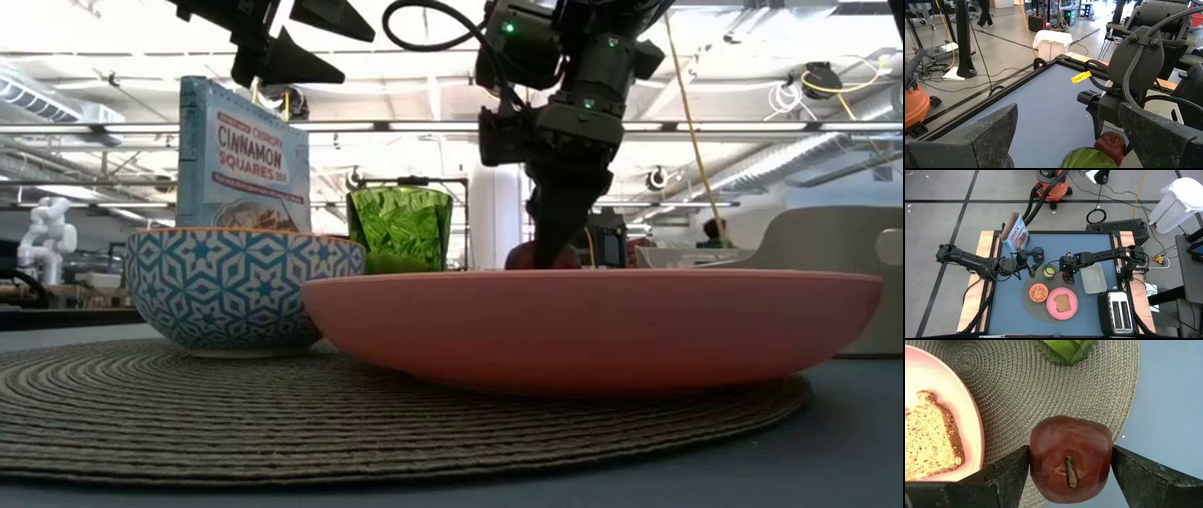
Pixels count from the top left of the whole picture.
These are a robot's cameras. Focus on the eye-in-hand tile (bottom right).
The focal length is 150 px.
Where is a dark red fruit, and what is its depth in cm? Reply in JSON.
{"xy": [1070, 462], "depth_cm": 8.9}
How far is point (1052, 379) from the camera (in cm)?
15.8
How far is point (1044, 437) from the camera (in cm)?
9.4
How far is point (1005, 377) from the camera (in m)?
0.165
